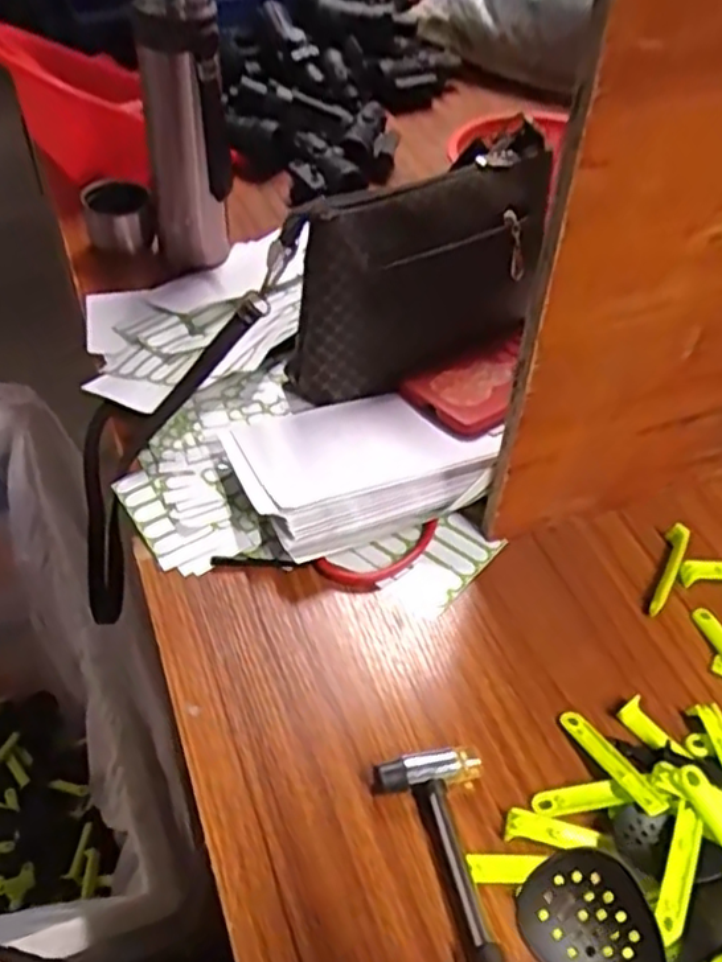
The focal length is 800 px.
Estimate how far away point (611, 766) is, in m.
0.452
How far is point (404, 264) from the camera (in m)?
0.560
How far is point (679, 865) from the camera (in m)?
0.408
